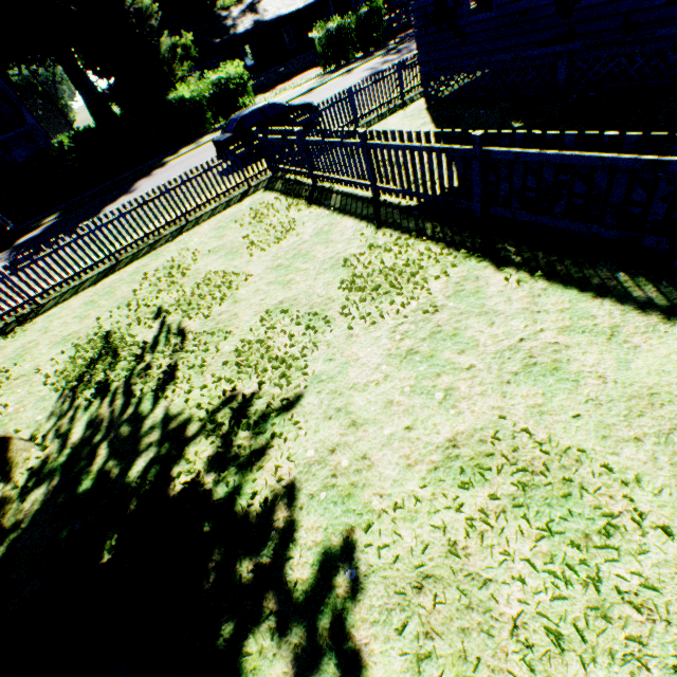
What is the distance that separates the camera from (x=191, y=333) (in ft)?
20.9

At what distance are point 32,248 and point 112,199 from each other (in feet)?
14.8

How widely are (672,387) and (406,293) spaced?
325 centimetres

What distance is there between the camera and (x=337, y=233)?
7566 millimetres

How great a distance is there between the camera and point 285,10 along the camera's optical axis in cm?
3306

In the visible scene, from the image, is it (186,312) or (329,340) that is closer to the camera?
(329,340)

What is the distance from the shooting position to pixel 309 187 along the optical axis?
10.2 m

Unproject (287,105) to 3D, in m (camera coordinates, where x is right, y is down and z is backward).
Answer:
(-2.13, -9.68, -14.05)

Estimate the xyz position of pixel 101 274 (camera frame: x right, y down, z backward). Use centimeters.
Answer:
(-728, -196, -1038)

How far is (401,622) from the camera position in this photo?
8.74 feet

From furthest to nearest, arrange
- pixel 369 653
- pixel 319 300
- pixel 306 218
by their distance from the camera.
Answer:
pixel 306 218
pixel 319 300
pixel 369 653

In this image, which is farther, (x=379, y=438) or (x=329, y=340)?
(x=329, y=340)

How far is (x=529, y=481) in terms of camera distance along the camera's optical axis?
3035 mm

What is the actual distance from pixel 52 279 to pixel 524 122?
13.9 m

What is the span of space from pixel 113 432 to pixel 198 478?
2.06m

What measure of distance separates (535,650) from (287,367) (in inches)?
150

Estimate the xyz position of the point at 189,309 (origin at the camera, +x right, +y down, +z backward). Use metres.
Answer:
(-3.12, -0.61, -7.11)

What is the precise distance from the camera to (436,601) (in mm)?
2654

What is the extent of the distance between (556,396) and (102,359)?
7.68 m

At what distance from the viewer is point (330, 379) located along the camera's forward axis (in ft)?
15.2

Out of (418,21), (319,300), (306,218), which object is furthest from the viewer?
(418,21)

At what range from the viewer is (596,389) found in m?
3.46

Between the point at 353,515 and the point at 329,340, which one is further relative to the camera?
the point at 329,340
